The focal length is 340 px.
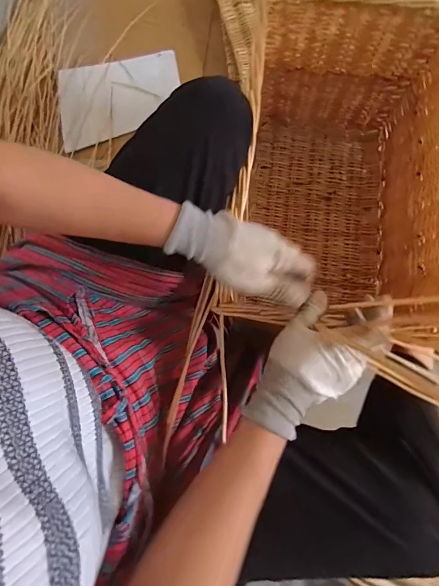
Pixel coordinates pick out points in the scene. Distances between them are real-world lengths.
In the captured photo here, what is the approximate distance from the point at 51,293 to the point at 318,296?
30.0 cm

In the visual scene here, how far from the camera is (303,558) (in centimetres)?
43.9

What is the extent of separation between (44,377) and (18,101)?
91.4 cm

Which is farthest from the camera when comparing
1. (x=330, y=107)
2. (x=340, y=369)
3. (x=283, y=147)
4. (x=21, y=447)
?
(x=283, y=147)

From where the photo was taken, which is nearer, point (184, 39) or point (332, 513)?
point (332, 513)

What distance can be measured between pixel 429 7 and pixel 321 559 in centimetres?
76.3

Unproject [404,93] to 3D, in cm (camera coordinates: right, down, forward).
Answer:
(39.8, -42.7, 65.3)

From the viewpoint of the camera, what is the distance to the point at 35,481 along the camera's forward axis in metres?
0.24

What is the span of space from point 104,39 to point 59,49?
134 mm

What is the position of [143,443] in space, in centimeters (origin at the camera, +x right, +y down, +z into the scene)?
(-7.7, 14.9, 38.1)

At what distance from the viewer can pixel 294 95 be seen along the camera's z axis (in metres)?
0.72

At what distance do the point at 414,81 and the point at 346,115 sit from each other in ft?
0.60

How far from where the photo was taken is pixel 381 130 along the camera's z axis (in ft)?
2.59

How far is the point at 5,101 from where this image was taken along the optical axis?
870 millimetres

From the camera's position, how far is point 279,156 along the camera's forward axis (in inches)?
32.79

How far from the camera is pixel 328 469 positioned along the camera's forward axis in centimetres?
45.2

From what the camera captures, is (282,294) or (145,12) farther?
(145,12)

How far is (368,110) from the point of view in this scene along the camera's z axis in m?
0.72

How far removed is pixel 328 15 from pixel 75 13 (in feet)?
2.77

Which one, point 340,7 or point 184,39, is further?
point 184,39

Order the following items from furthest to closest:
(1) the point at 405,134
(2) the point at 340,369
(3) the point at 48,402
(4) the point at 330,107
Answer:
(4) the point at 330,107, (1) the point at 405,134, (2) the point at 340,369, (3) the point at 48,402

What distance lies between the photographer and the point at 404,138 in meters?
0.66

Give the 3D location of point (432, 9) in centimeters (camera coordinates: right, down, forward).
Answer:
(33.2, -43.9, 45.2)
